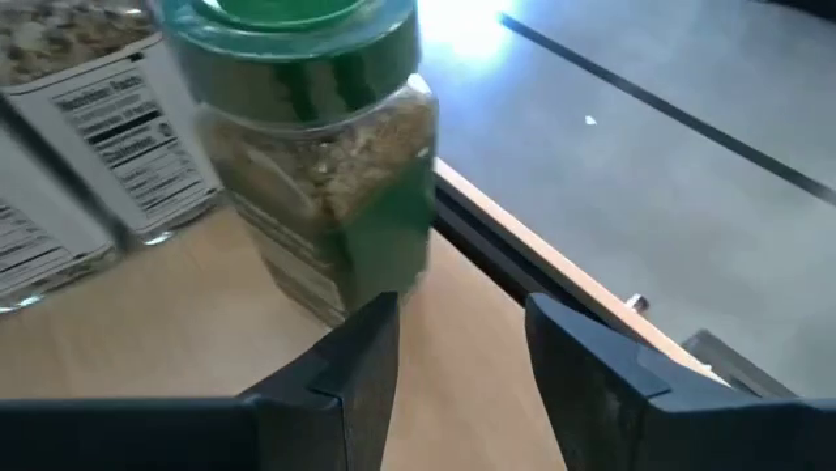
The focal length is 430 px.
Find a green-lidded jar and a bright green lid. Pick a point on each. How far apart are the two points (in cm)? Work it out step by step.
Green-lidded jar: pixel (318, 117), depth ≈ 7.8 cm
Bright green lid: pixel (291, 60), depth ≈ 6.9 cm
Difference across the image ≈ 0.7 cm
Depth difference = 7.8 - 6.9 = 0.9 cm
Distance = √(difference across the image² + depth difference²) = √(0.7² + 0.9²) = 1.1 cm
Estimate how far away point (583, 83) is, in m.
1.633
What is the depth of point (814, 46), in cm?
185.5
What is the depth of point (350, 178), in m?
0.087
